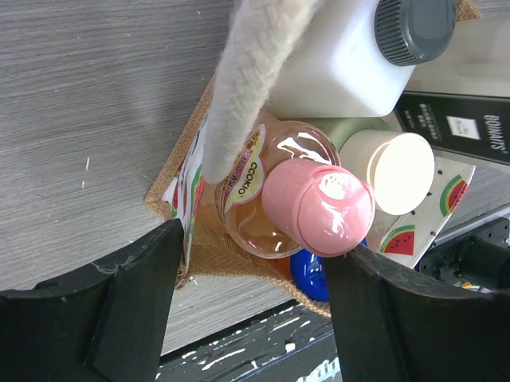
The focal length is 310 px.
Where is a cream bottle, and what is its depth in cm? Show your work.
Pixel: (394, 170)
Edge pixels: (365, 129), (422, 200)
Size in pixels = √((422 − 365)² + (200 − 129)²) = 91 px
Actual size ≈ 5.4 cm
Distance = focal length × actual size ÷ size in pixels = 310 × 5.4 ÷ 91 = 18.4 cm
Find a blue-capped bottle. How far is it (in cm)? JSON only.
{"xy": [307, 274], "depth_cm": 18.7}
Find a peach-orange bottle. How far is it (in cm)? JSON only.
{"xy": [255, 183], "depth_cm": 13.0}
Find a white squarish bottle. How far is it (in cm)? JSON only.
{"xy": [335, 63], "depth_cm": 13.6}
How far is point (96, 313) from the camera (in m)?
0.070
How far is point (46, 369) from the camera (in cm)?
5.8
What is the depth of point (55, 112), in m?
0.233
